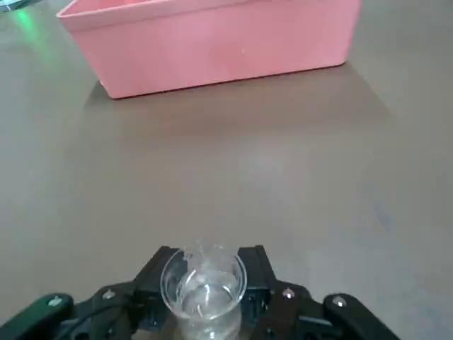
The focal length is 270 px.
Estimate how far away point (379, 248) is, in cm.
17.4
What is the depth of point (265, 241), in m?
0.188
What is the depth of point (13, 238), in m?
0.219
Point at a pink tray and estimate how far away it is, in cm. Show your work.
Position in the image: (211, 50)
Edges: (81, 49), (348, 49)
Size in the image = 348 - 81 = 267 px
Actual size: about 30.1 cm
Distance = focal length * actual size / size in the image = 270 * 30.1 / 267 = 30.4 cm
